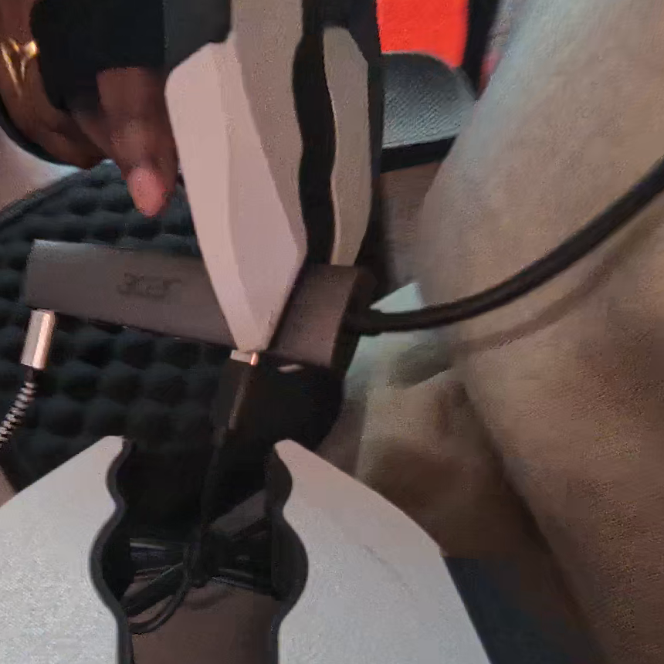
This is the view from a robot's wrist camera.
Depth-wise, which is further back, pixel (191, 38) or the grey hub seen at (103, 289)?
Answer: It would be the grey hub seen at (103, 289).
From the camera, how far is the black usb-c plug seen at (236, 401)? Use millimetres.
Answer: It's about 139 mm away.
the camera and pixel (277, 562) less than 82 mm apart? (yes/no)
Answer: no
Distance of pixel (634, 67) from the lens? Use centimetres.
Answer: The camera is 17 cm from pixel (634, 67).
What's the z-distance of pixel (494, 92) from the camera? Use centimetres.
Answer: It's about 22 cm away.
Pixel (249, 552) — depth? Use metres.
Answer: Depth: 0.17 m.
